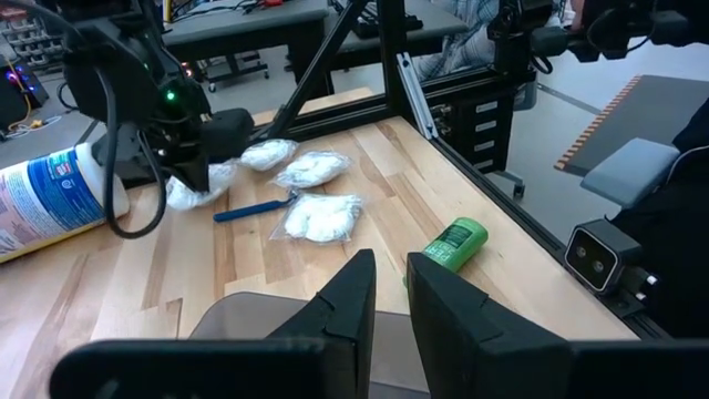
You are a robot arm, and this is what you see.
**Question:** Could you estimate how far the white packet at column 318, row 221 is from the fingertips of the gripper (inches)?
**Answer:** 12 in

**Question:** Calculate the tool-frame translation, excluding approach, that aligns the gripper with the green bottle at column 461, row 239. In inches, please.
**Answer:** 4 in to the right, 4 in down

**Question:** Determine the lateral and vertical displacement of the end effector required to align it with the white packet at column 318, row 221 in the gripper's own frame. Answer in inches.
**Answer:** 2 in to the left, 4 in down

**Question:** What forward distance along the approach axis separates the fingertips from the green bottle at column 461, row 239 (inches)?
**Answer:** 9 in

